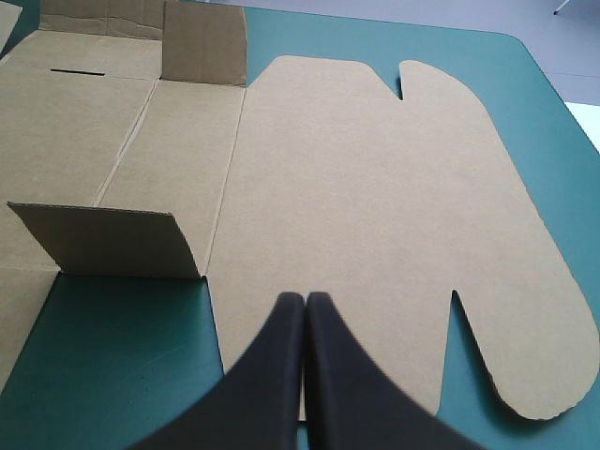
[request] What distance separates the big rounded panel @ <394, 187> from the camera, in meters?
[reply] roughly 0.429 meters
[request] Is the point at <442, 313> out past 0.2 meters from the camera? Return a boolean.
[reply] true
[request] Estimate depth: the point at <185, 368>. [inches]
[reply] roughly 11.2 inches
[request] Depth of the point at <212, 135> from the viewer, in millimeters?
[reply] roughly 456 millimeters
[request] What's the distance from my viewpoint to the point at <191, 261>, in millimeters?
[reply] roughly 310 millimeters
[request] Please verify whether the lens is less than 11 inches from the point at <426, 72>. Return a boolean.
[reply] false
